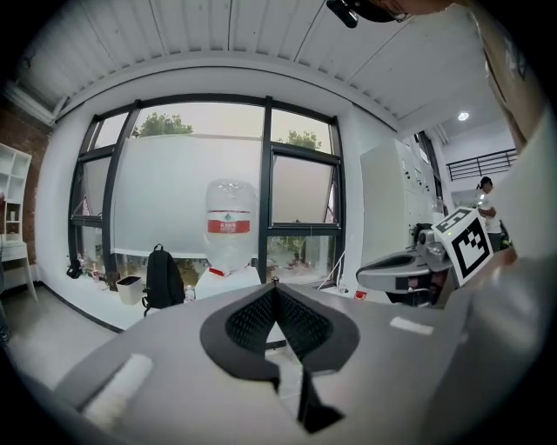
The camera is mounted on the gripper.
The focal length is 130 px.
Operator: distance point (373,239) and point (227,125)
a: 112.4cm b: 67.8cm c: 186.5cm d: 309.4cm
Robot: c
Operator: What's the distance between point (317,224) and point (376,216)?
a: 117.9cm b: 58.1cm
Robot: b
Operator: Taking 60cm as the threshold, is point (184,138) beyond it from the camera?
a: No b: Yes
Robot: b
